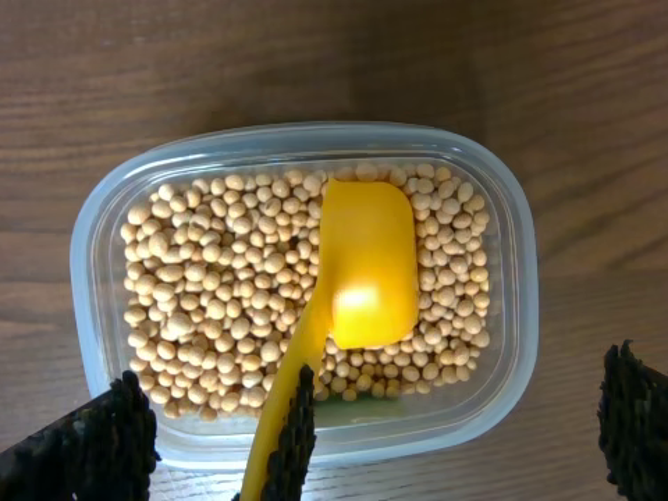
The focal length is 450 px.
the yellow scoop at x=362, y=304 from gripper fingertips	0.058 metres
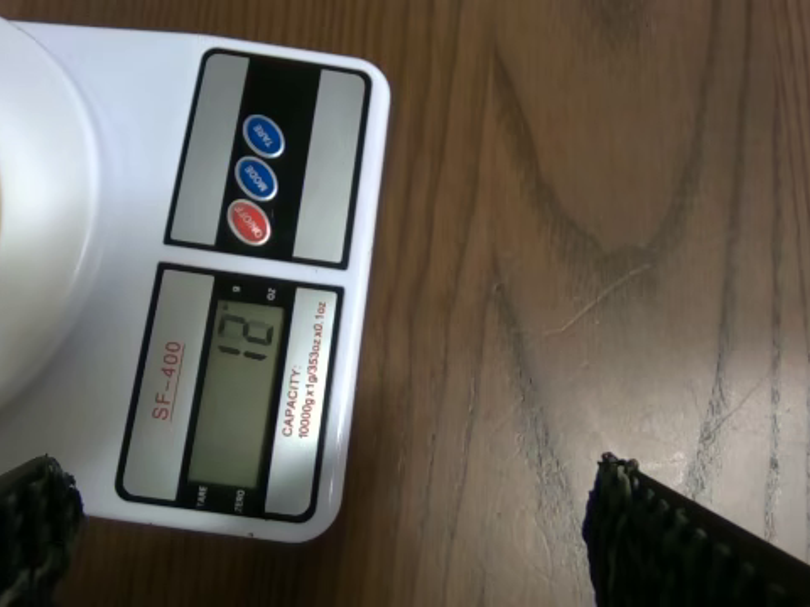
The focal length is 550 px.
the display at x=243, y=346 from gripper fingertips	0.073 metres
